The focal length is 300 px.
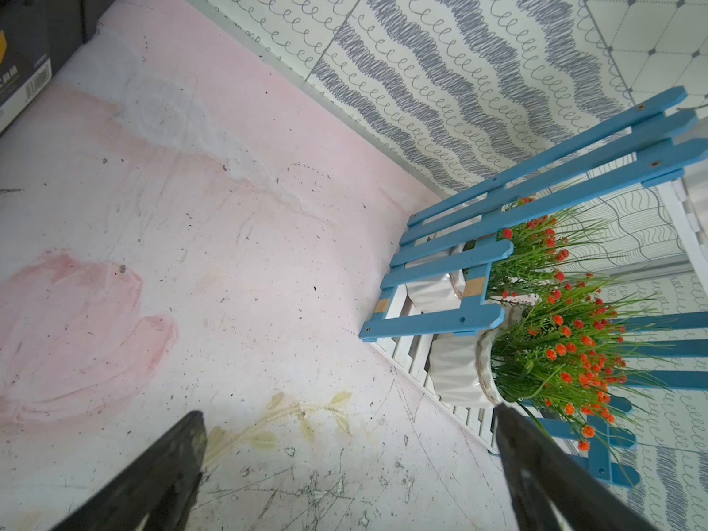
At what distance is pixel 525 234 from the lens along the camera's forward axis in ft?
0.962

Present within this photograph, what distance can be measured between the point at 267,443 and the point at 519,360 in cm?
25.9

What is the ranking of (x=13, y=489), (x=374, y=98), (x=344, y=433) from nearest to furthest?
(x=13, y=489), (x=344, y=433), (x=374, y=98)

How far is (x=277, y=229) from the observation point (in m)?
0.321

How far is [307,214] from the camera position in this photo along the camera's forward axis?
13.75 inches

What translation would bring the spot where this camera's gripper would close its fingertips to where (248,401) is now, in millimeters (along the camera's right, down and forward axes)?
(-93, 64, 169)

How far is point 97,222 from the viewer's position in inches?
8.99

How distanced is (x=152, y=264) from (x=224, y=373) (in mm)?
104

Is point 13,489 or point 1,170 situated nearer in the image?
point 13,489

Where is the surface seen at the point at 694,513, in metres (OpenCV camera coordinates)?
(0.607, 0.412, 0.544)

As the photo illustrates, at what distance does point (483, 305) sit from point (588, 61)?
1.051 ft

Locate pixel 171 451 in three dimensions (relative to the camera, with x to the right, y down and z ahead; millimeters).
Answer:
(-47, 45, 77)

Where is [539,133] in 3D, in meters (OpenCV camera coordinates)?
(0.272, -0.182, 0.436)

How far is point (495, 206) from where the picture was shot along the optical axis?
328mm

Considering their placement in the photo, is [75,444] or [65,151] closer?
[75,444]

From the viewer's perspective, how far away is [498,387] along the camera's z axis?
343 mm

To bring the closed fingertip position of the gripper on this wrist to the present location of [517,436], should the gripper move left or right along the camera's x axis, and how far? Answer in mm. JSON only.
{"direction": "right", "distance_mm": 48}

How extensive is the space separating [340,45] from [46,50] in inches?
11.24

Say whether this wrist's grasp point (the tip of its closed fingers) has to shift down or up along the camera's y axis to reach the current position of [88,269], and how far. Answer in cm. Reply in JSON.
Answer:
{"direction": "up", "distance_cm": 4.5}

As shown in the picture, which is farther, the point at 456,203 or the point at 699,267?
the point at 456,203

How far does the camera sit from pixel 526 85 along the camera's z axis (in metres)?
0.378

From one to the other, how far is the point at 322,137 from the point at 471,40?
0.205m

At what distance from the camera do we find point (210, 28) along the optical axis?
32.6 cm

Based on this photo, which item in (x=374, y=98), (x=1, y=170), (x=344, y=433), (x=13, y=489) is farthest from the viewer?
(x=374, y=98)

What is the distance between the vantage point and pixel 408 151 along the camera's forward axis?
0.504 meters

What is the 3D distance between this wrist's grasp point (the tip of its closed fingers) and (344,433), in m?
0.248

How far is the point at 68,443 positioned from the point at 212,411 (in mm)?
87
